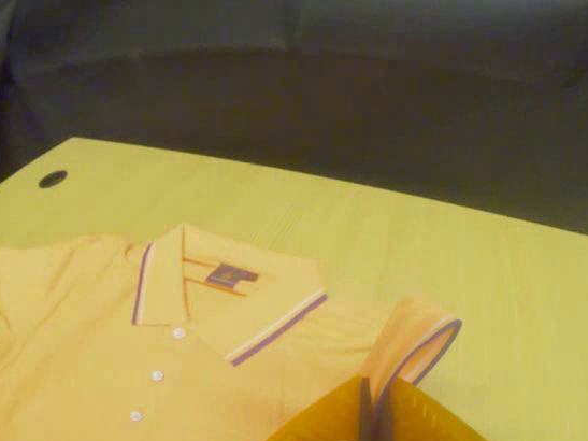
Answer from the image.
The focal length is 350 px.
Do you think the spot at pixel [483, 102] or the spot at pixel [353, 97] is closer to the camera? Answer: spot at pixel [483, 102]
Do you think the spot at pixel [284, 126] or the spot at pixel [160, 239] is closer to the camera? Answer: spot at pixel [160, 239]
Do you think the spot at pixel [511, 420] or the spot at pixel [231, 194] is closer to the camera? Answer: spot at pixel [511, 420]
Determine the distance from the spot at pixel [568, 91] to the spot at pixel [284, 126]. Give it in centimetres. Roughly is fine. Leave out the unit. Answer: 37
